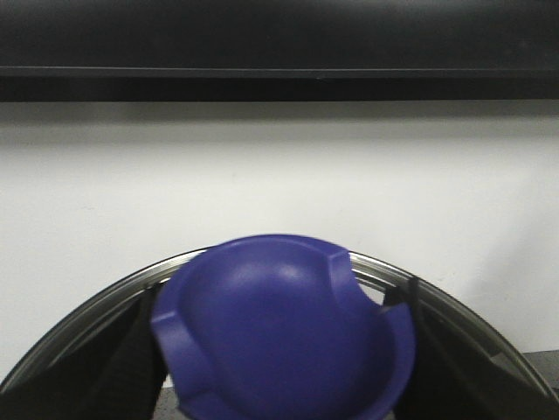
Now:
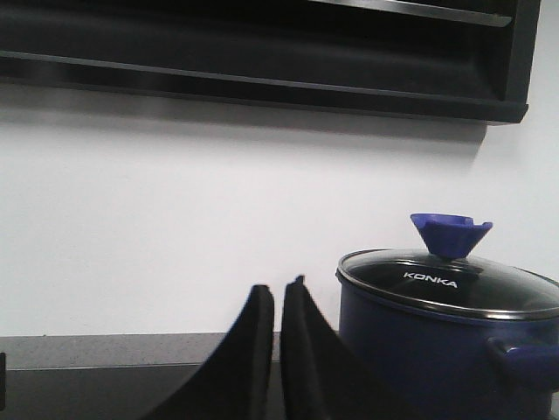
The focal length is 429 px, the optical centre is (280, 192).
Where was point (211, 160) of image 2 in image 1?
[206, 175]
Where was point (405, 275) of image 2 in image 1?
out of view
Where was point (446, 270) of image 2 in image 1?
out of view
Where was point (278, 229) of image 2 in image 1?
hidden
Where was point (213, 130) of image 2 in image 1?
[205, 133]
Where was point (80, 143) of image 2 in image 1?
[12, 167]
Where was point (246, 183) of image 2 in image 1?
[258, 202]
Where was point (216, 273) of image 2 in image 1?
hidden
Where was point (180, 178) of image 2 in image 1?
[164, 202]
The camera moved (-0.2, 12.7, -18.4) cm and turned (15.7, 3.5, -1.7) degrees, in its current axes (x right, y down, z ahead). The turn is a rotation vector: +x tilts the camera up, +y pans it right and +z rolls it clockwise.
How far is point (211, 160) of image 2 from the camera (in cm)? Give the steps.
Same point in image 1: (206, 175)
Lens distortion: small
With the camera's turn undone = (206, 175) rotated by (-15.7, -3.5, 1.7) degrees = (175, 292)
Disparity in y = 292 - 160 = 132 px
Pixels from centre = 292 - 192 = 100 px
Depth = (focal length * move down - pixels from centre * move ahead) / disparity = (429 * 12.7 - 100 * (-18.4)) / 132 = (5448.3 - (-1840)) / 132 = 7288.3 / 132 = 55.2 cm
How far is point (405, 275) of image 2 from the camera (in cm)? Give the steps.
Same point in image 1: out of view, so can't triangulate
Depth ~ 30.8 cm
